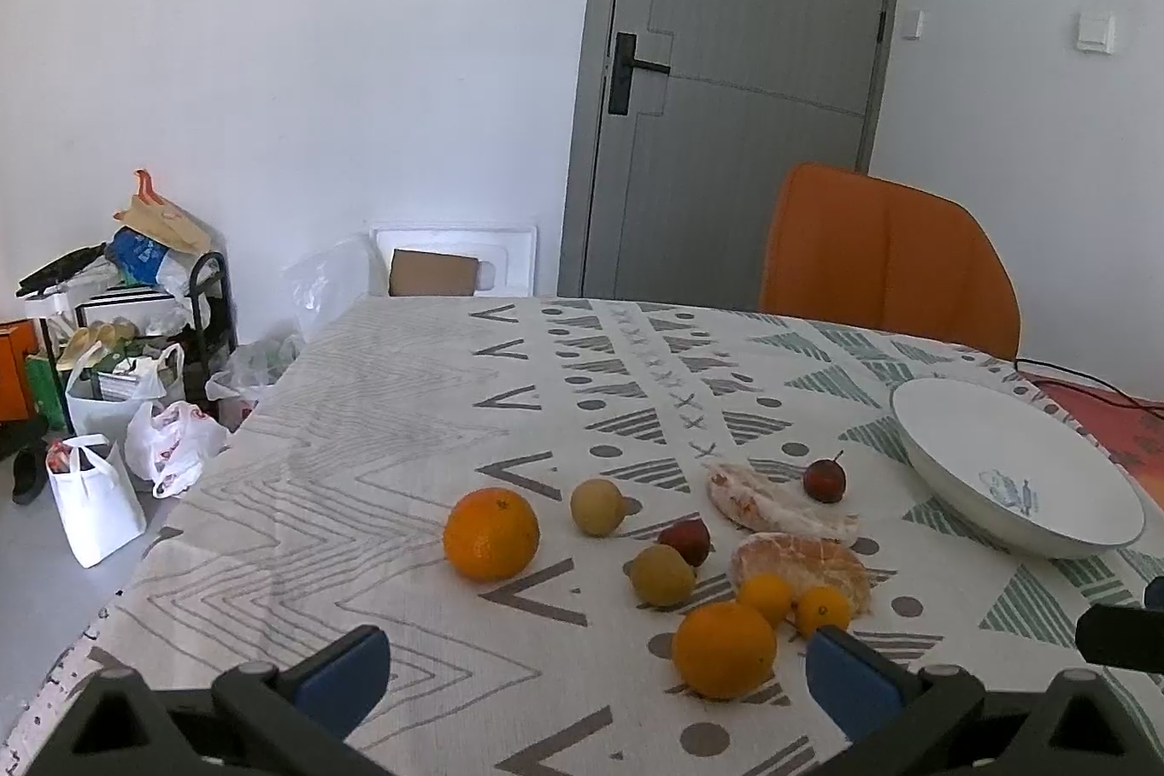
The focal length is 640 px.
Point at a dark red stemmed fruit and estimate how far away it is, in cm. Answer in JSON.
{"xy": [823, 482], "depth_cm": 35.1}
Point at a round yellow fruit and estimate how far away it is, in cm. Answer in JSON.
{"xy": [767, 594], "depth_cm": 26.3}
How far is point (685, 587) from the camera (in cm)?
27.0
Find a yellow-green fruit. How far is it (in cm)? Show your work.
Pixel: (661, 579)
Opposite edges: (638, 555), (684, 600)
Size in pixels = √((684 - 638)² + (600 - 555)²) = 64 px
Real size ≈ 2.8 cm
Depth = focal length · real size / size in pixels = 640 · 2.8 / 64 = 28.0 cm
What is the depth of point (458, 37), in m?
1.351
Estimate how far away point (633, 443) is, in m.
0.380
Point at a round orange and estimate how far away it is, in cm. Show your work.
Pixel: (490, 536)
Opposite edges: (442, 539), (538, 528)
Size in pixels = √((538 - 442)² + (539 - 528)²) = 97 px
Real size ≈ 4.1 cm
Depth = focal length · real size / size in pixels = 640 · 4.1 / 97 = 27.1 cm
